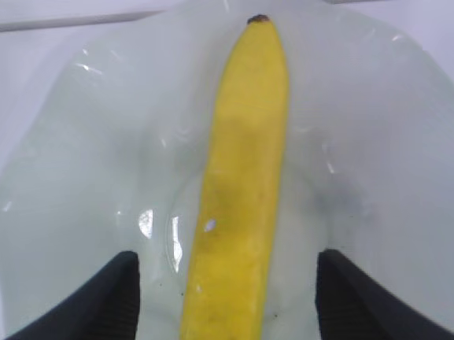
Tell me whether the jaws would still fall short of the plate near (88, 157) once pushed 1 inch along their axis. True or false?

true

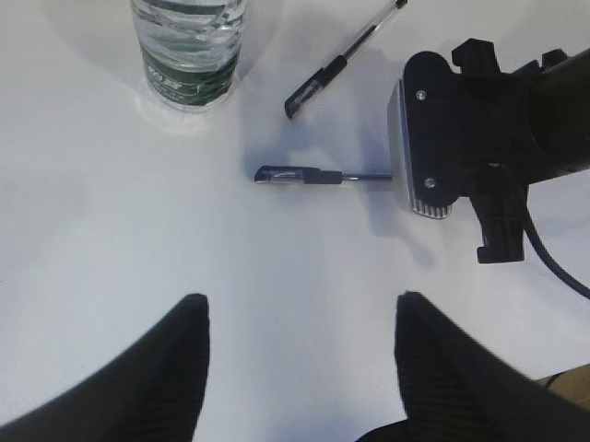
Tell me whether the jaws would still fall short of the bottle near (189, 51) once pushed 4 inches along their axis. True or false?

true

